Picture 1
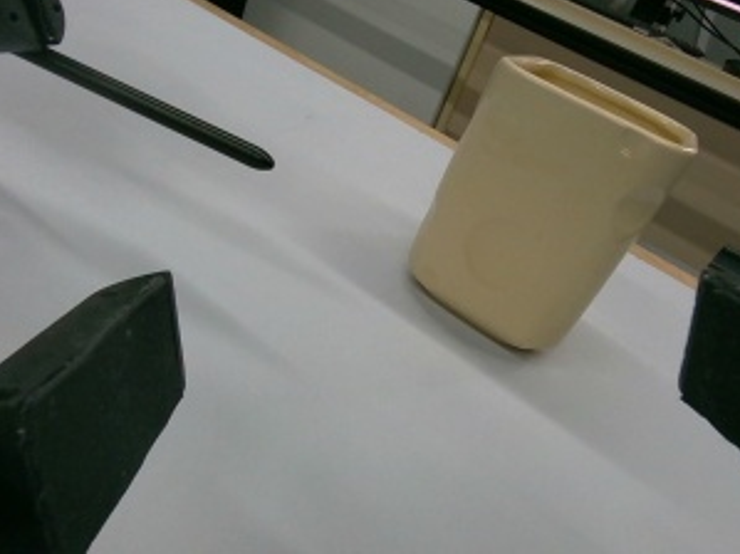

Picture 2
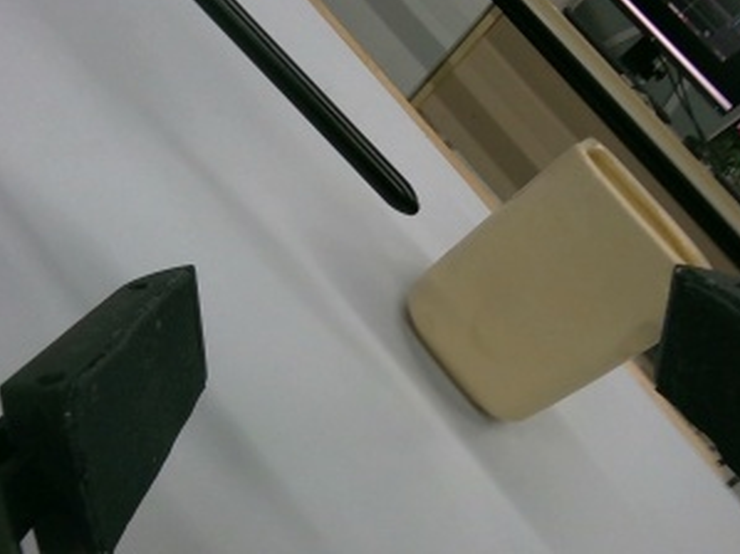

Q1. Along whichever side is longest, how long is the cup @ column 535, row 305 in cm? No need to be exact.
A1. I'd say 13 cm.

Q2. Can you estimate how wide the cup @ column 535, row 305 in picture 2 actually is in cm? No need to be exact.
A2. Somewhere near 8 cm.

